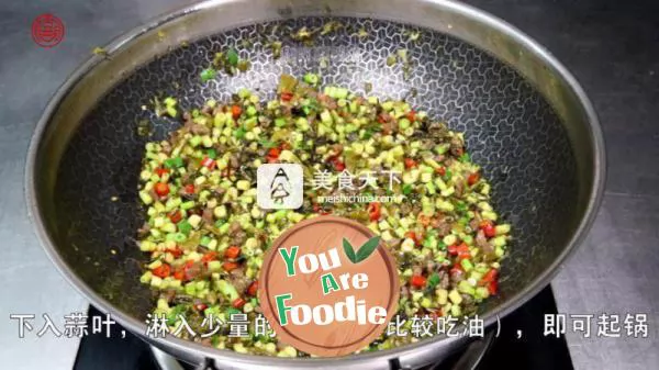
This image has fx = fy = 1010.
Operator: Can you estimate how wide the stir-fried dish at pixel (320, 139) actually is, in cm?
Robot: 21.4 cm
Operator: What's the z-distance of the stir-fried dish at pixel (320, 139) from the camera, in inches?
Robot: 24.2 in
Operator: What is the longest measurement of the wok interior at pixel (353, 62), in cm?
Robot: 29.1 cm
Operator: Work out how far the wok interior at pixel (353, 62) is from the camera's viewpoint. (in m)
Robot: 0.628 m
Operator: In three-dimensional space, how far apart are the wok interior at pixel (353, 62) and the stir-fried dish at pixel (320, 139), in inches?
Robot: 2.2 in
